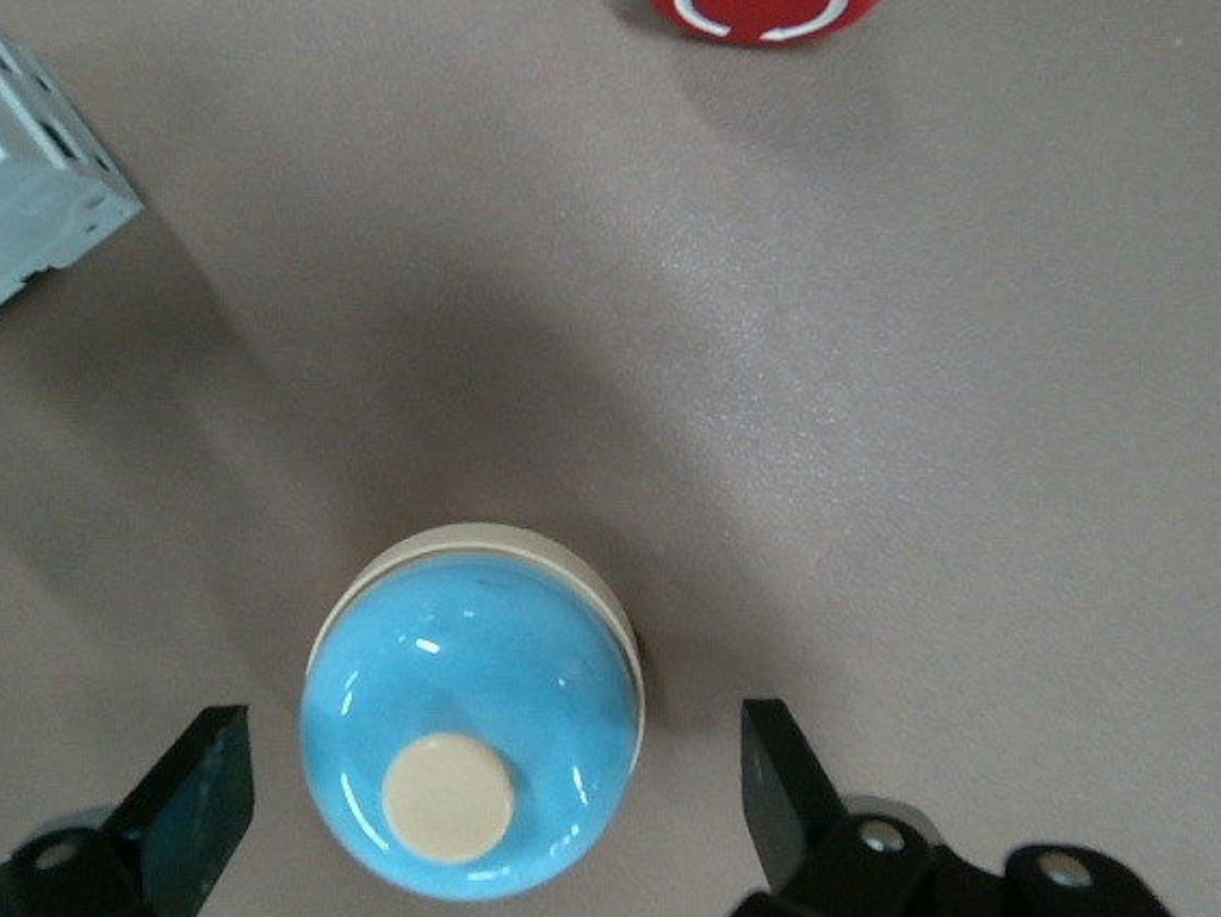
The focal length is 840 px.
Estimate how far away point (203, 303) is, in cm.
15.7
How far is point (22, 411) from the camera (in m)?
0.160
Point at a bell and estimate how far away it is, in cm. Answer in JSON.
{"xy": [469, 741], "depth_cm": 12.5}
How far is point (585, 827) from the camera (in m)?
0.133
